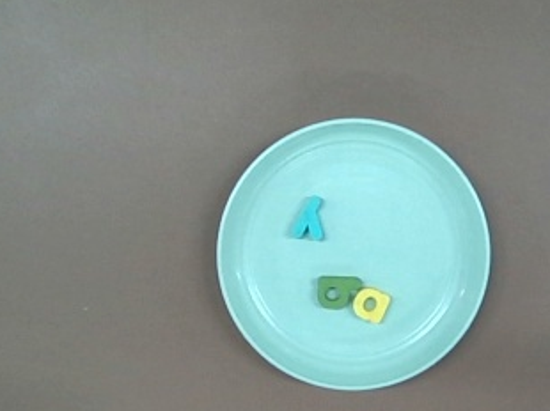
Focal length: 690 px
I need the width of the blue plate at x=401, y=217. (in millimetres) Approx. 198 mm.
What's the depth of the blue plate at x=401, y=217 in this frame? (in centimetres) Approx. 51.1 cm.
